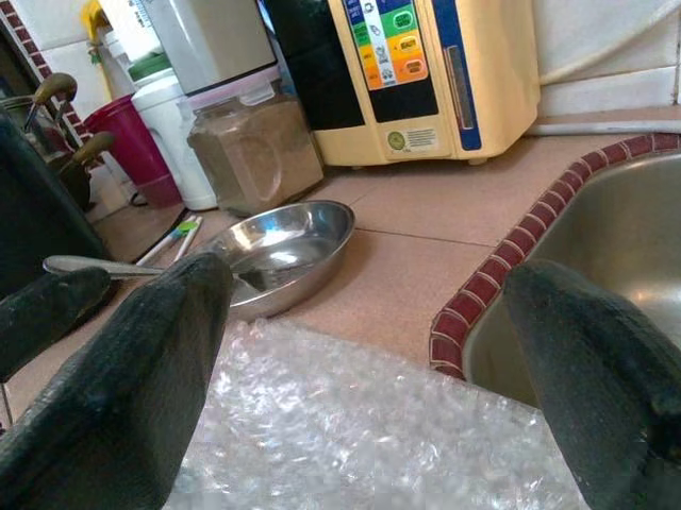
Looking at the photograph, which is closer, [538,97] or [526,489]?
[526,489]

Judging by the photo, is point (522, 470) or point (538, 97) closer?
point (522, 470)

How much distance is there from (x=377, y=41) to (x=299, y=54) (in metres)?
0.107

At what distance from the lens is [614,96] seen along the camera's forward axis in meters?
0.412

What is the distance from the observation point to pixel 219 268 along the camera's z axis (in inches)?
3.77

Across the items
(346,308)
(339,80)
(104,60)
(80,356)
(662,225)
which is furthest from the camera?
(104,60)

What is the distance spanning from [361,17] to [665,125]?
0.881 ft

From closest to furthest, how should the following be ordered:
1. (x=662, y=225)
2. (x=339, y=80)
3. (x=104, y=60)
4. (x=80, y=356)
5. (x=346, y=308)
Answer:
(x=80, y=356), (x=346, y=308), (x=662, y=225), (x=339, y=80), (x=104, y=60)

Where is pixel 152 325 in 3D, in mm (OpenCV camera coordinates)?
(-29, 12, 66)

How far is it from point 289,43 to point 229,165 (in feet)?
0.475

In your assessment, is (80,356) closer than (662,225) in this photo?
Yes

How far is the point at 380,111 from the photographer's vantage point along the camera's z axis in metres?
0.409

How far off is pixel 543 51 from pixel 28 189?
506 millimetres

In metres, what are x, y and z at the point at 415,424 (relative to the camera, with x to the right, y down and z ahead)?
(0.022, 0.050, 0.120)

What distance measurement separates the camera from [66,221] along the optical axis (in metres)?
0.388

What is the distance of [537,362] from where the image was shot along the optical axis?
0.285 feet

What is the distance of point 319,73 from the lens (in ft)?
1.438

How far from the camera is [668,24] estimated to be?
361 millimetres

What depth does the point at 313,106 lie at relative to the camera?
1.543ft

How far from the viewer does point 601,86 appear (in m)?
0.415

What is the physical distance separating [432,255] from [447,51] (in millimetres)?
169

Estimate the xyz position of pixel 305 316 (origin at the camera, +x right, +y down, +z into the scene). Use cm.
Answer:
(-2.2, 4.4, 28.6)
